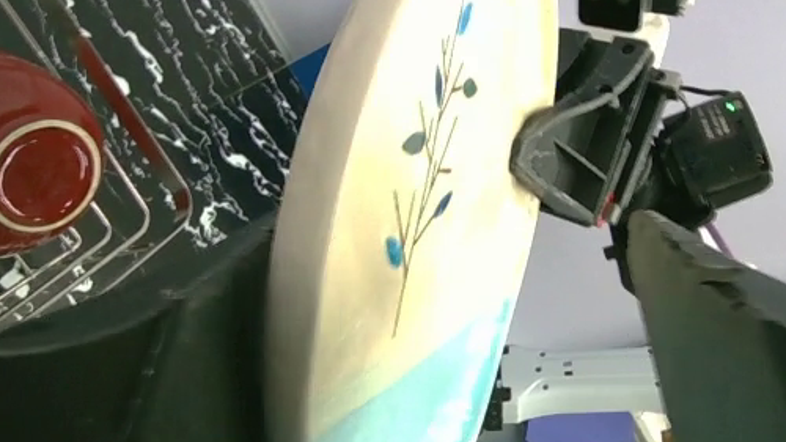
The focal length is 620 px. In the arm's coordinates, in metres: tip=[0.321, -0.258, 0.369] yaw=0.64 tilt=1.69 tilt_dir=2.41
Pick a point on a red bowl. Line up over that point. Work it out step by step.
Red bowl: pixel (40, 139)
Going straight down, the gripper lands at: (403, 246)
Offset right in the image ~ -0.044 m
Offset up in the image ~ 0.138 m
Image right, in the arm's axes = (cos(yaw), sin(yaw)) = (cos(0.64), sin(0.64)) = (0.802, 0.597)
Image up, in the arm's axes = (-sin(yaw), cos(yaw)) = (-0.597, 0.802)
Move = offset right * image right + offset up * image up = -0.044 * (0.802, 0.597) + 0.138 * (-0.597, 0.802) = (-0.118, 0.084) m
Target = tip + move = (0.321, -0.258) + (-0.118, 0.084) = (0.203, -0.174) m
Length of the move = sqrt((-0.118)**2 + 0.084**2) = 0.145 m
Already lined up (within 0.02 m)? 0.145 >= 0.02, so no
